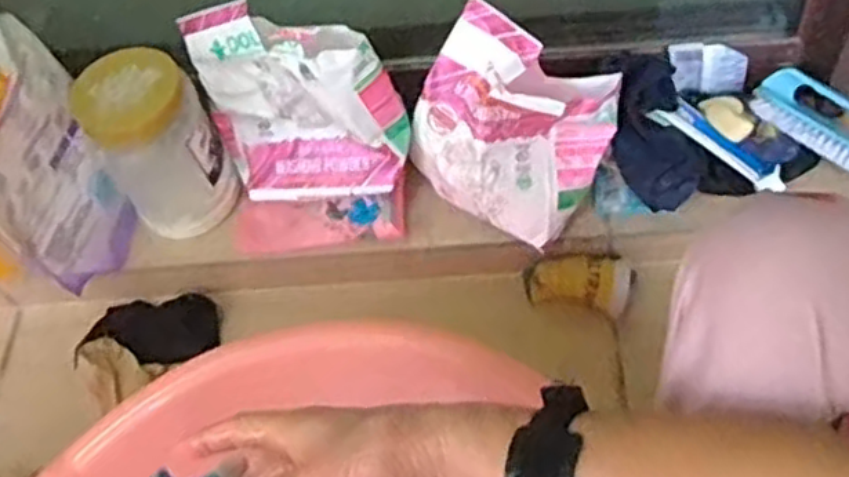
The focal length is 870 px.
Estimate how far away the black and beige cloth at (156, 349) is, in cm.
83.7
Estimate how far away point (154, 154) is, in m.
0.760
